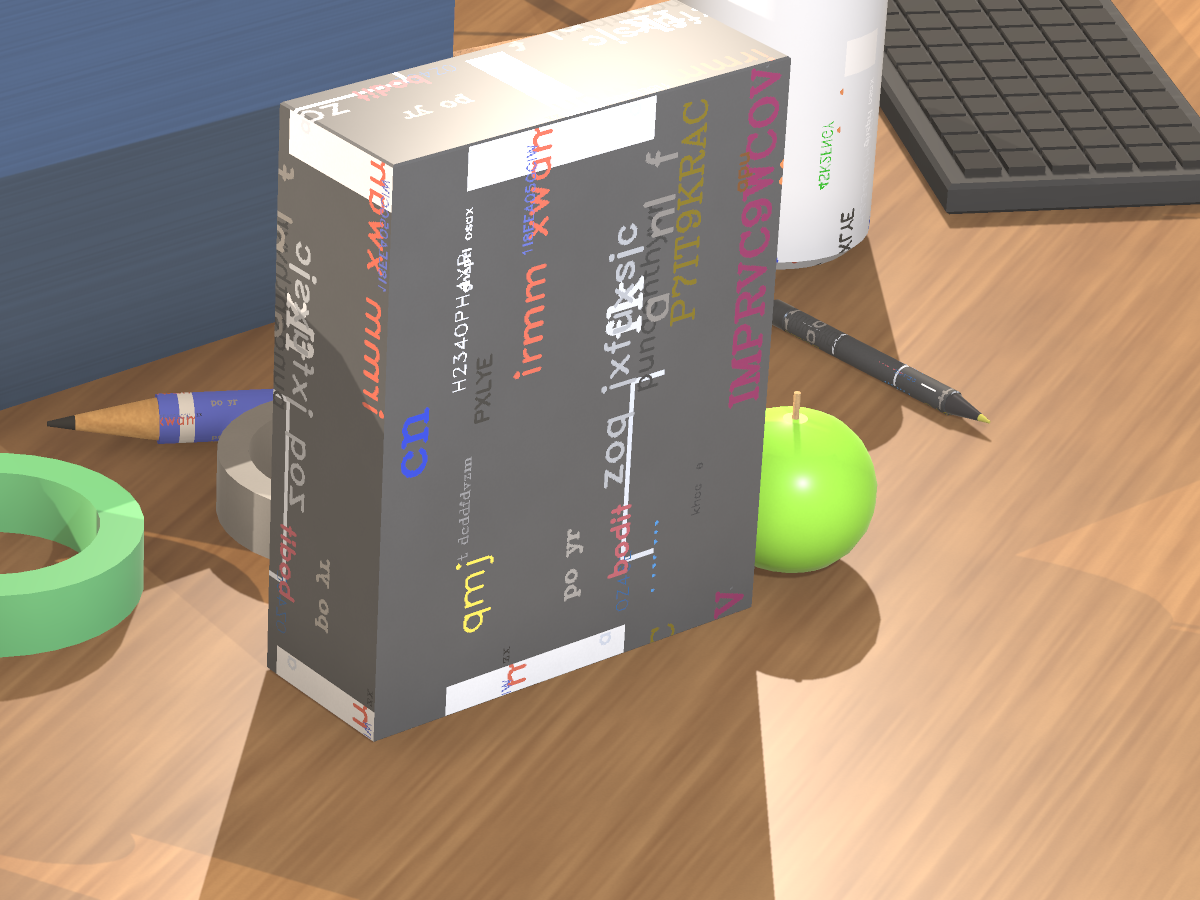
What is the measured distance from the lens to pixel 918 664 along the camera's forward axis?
1768 mm

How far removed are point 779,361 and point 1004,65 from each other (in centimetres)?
29.1

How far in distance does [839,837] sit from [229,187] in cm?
42.4

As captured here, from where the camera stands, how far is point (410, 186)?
1613mm

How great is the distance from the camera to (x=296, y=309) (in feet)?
5.477

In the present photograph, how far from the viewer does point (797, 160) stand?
6.644ft

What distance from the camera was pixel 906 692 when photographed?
175.0 cm

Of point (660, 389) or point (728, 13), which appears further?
point (728, 13)

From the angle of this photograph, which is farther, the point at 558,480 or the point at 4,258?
the point at 4,258

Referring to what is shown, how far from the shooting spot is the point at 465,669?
1.715m

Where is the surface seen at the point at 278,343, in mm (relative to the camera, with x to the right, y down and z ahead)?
(-107, -35, 1683)

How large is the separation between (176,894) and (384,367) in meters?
0.182

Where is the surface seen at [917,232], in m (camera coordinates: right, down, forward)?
(0.131, -0.090, 2.092)

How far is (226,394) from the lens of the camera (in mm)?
1886

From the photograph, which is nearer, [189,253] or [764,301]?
[764,301]

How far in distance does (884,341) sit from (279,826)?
0.442 m

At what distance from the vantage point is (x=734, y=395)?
1.748 meters
